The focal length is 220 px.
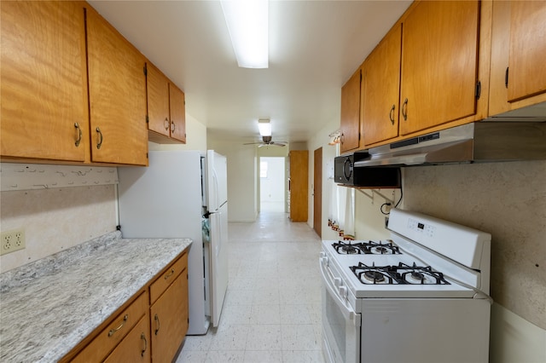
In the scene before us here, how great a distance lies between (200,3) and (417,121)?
1.25 meters

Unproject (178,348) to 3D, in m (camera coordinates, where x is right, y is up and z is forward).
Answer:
(-0.76, -1.34, 1.76)

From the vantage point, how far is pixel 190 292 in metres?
1.97

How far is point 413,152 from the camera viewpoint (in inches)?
39.9

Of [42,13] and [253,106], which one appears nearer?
[42,13]

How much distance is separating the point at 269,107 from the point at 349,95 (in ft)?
3.92

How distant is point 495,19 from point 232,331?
8.54 feet

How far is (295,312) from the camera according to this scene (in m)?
2.31

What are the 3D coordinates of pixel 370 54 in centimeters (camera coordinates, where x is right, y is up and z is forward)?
(70, 92, 157)

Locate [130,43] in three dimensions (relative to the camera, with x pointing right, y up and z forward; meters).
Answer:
(-0.95, 0.92, 1.45)

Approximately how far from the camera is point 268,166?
422 inches

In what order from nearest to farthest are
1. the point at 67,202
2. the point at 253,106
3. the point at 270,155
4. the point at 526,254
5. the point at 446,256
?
the point at 526,254
the point at 446,256
the point at 67,202
the point at 253,106
the point at 270,155

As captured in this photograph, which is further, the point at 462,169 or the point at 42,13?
the point at 462,169

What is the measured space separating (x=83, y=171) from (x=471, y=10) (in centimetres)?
227

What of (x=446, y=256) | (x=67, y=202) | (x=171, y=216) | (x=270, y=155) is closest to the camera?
(x=446, y=256)

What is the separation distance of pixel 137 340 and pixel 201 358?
84 centimetres

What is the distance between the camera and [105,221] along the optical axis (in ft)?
5.74

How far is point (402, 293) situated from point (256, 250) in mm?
3313

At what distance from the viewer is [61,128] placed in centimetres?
99

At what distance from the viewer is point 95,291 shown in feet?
3.45

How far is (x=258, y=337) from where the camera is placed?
198 cm

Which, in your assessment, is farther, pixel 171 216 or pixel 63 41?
pixel 171 216

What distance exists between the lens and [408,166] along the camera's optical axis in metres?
1.59
